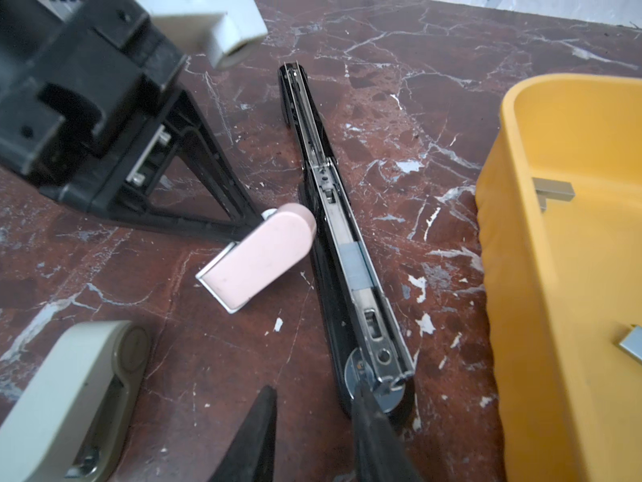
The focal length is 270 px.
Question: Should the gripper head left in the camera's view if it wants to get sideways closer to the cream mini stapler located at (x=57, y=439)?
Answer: yes

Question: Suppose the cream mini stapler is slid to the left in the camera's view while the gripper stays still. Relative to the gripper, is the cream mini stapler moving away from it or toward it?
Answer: away from it

